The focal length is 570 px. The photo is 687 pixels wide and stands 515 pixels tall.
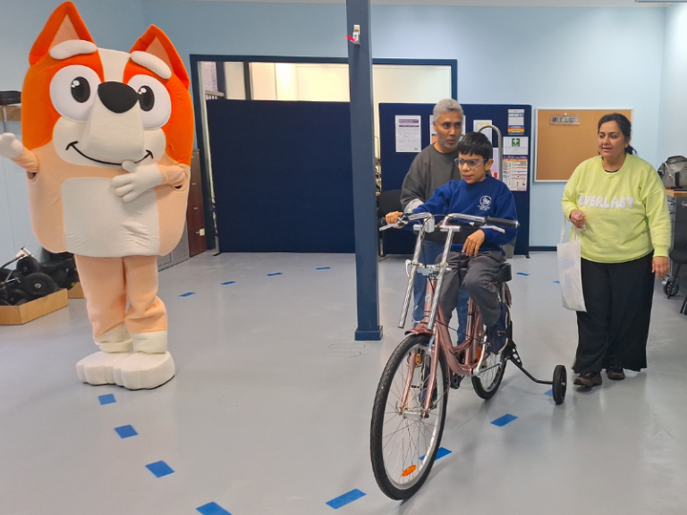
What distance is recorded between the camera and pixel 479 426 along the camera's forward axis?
243 centimetres

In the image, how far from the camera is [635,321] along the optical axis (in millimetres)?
2746

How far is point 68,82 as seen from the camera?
2.53 m

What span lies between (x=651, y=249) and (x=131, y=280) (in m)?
2.54

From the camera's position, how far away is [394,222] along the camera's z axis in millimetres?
2127

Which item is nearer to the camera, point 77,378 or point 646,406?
point 646,406

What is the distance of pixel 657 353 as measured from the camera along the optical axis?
321 cm

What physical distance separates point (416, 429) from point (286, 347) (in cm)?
144

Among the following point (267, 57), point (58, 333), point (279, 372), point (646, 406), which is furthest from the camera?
point (267, 57)

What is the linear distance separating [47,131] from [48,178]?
21 cm

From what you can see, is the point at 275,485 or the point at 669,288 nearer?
the point at 275,485

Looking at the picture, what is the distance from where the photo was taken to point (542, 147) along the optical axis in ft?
20.4

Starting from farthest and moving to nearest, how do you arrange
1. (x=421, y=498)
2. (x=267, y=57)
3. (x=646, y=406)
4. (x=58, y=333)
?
1. (x=267, y=57)
2. (x=58, y=333)
3. (x=646, y=406)
4. (x=421, y=498)

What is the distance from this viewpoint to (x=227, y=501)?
6.33 feet

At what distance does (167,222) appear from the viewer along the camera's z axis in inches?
114

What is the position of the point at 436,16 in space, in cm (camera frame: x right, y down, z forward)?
(102, -263, 621)

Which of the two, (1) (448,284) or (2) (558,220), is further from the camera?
(2) (558,220)

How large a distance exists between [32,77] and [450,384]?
7.32ft

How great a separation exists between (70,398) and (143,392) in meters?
0.36

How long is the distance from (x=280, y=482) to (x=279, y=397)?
746mm

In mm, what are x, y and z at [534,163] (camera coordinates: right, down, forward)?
(2107, -1041, 6270)

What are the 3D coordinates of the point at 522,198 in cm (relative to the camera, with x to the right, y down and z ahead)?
(196, -65, 620)

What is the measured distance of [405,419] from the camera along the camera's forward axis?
204cm
